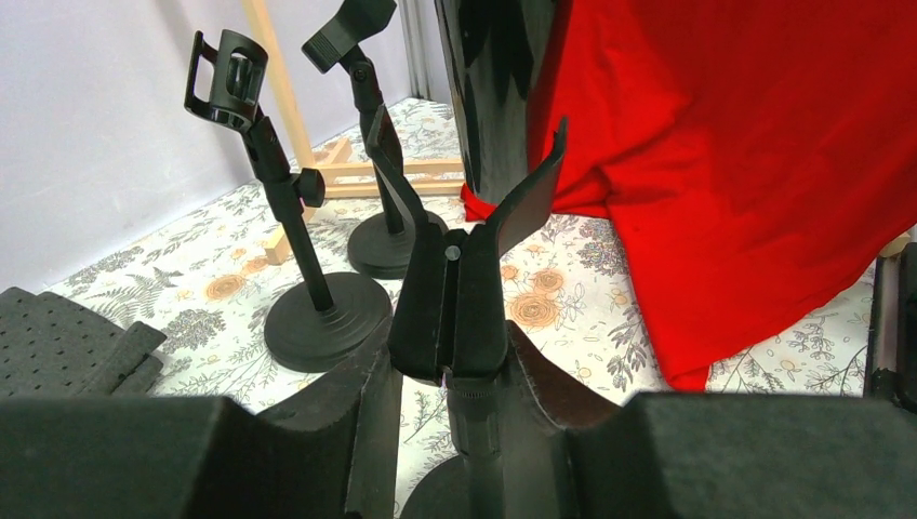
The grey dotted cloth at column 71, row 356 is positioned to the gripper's left.
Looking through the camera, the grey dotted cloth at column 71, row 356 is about 39.2 cm away.
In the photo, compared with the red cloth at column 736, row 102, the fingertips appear lower.
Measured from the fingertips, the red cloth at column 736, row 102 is 45.0 cm away.
